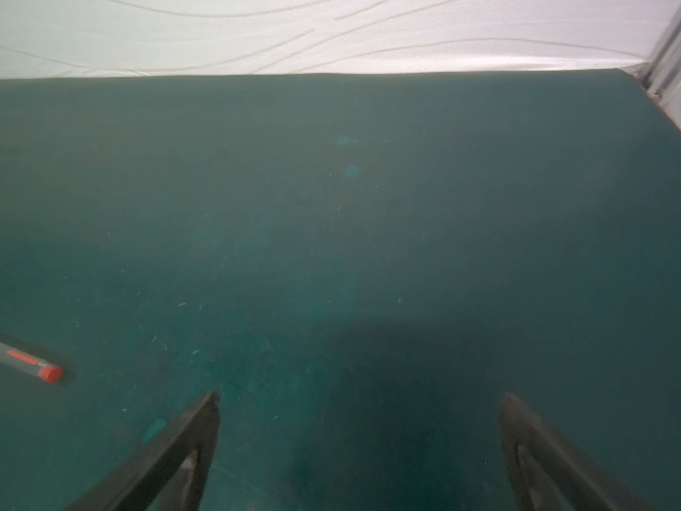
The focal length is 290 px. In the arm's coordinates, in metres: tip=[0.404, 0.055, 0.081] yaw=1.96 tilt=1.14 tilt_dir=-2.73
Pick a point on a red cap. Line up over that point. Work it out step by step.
Red cap: at (50, 373)
Spot straight below the gripper: (361, 444)
Error right in the picture ~ -0.192 m
Error up in the picture ~ 0.035 m
Picture right, in the arm's axes = (cos(yaw), sin(yaw)) = (cos(1.96), sin(1.96)) = (-0.379, 0.925)
Picture up, in the arm's axes = (-sin(yaw), cos(yaw)) = (-0.925, -0.379)
Move = error right * picture right + error up * picture up = -0.192 * (-0.379, 0.925) + 0.035 * (-0.925, -0.379) = (0.040, -0.191) m
Goal = tip + move = (0.404, 0.055) + (0.040, -0.191) = (0.444, -0.136) m
Length of the move = sqrt(0.040**2 + (-0.191)**2) = 0.195 m
Lined up already (within 0.02 m)? 0.195 >= 0.02, so no
